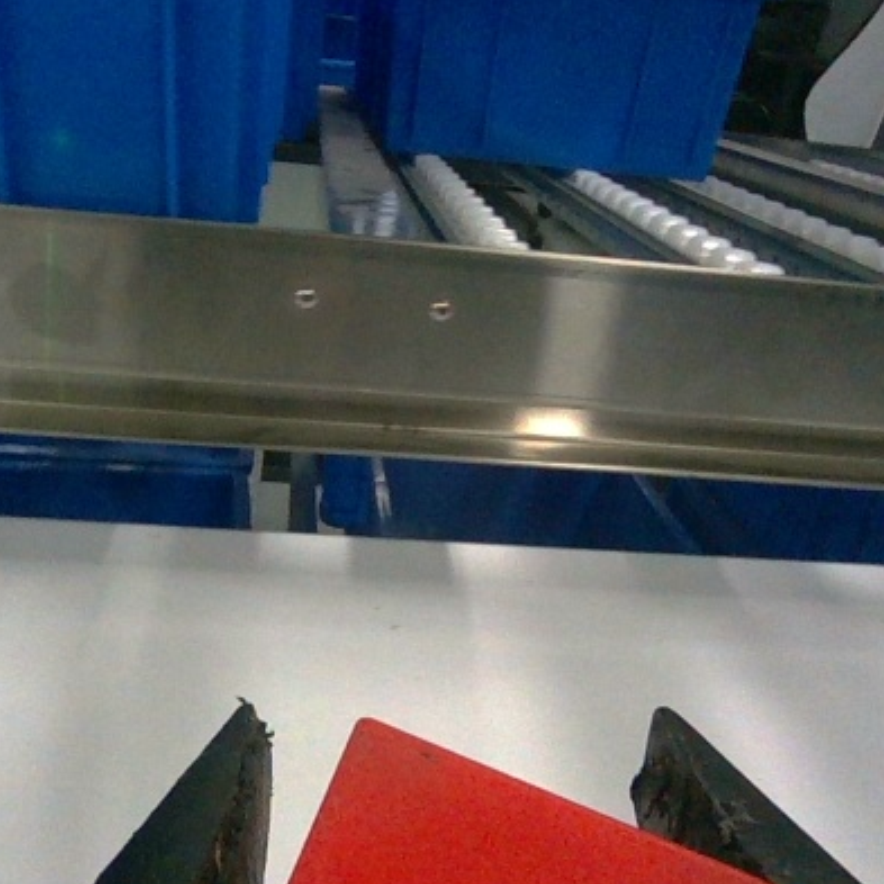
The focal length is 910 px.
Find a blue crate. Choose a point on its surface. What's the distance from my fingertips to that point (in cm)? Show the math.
Where the fingertips would meet: at (444, 745), depth: about 10.1 cm
Blue crate: at (612, 79), depth: about 79.8 cm
Forward = object depth - fingertip depth = 79.8 - 10.1 = 69.7 cm
Right of the fingertips: about 21.2 cm
Down from the fingertips: about -43.3 cm
Straight-line distance = sqrt(forward^2 + right^2 + down^2) = sqrt(69.7^2 + 21.2^2 + (-43.3)^2) = 84.7 cm
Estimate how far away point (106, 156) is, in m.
0.353
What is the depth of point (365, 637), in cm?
44.9
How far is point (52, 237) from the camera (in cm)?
35.6
